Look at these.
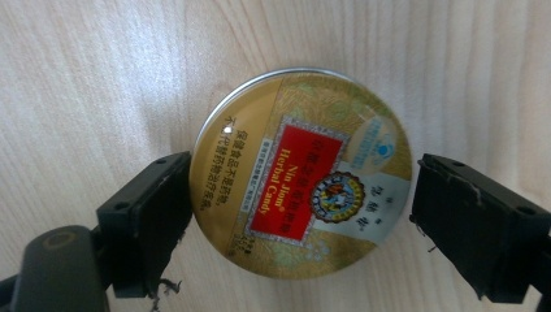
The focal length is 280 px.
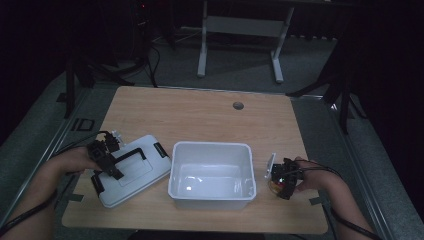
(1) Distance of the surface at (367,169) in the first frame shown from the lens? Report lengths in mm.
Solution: roughly 88 mm
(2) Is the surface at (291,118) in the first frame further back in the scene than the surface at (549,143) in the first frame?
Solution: no
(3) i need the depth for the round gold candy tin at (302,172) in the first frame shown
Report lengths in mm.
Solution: roughly 87 mm
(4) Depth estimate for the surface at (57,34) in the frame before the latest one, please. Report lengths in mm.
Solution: roughly 88 mm
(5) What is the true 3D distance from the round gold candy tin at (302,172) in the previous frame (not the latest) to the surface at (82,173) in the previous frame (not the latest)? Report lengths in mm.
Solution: roughly 81 mm
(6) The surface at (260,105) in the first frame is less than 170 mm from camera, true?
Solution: yes
